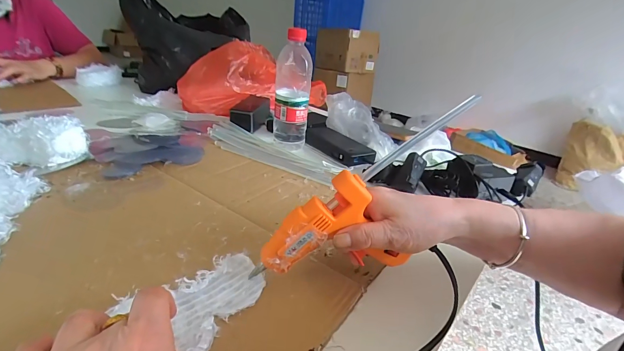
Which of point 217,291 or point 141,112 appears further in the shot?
point 141,112

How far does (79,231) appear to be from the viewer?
1.152 ft

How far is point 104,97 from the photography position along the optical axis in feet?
3.18

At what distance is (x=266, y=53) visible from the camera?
1002 millimetres

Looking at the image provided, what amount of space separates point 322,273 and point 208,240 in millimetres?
132

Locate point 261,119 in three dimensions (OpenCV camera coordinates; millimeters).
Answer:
(-124, -135, 772)

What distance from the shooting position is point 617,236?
11.41 inches

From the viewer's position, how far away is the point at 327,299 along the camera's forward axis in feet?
0.98

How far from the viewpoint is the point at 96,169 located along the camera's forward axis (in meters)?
0.47

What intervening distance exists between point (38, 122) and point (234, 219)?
34.7 centimetres

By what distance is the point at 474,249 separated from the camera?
0.31 metres

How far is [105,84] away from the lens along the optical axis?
956 millimetres

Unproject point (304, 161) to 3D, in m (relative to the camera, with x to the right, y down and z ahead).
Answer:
(-0.012, -0.024, 0.550)

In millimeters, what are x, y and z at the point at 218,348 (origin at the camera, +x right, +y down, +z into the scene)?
(-71, 131, 241)

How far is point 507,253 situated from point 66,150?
56.5 cm

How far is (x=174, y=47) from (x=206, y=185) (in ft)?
1.93

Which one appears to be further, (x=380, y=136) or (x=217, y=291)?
(x=380, y=136)

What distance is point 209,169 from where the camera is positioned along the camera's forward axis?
518 mm

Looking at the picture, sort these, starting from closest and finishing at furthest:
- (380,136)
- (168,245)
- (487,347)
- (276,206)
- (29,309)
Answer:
1. (29,309)
2. (168,245)
3. (276,206)
4. (380,136)
5. (487,347)

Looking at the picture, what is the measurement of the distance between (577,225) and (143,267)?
1.347 feet

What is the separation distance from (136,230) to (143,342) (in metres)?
0.22

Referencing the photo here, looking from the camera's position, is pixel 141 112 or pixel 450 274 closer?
pixel 450 274

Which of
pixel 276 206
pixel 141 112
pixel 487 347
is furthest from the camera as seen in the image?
pixel 487 347
